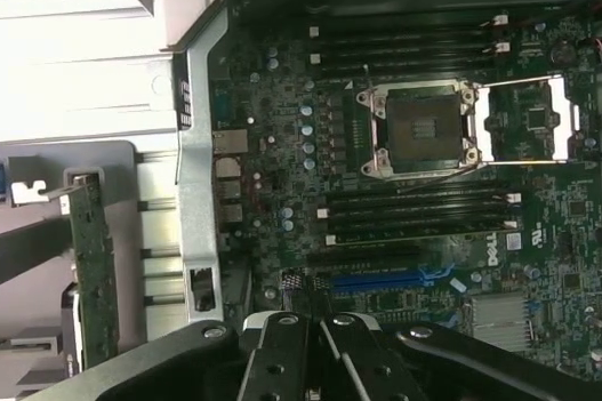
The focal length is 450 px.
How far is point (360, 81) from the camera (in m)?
0.350
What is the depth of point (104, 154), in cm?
36.6
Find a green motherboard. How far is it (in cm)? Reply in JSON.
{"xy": [486, 251], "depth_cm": 35.6}
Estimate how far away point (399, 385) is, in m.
0.080
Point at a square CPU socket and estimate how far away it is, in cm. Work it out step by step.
Position in the image: (423, 125)
Opposite edges: (387, 131), (462, 131)
Apparent size = 462 - 387 = 75 px
Actual size: about 5.8 cm
Depth = focal length * actual size / apparent size = 450 * 5.8 / 75 = 34.8 cm
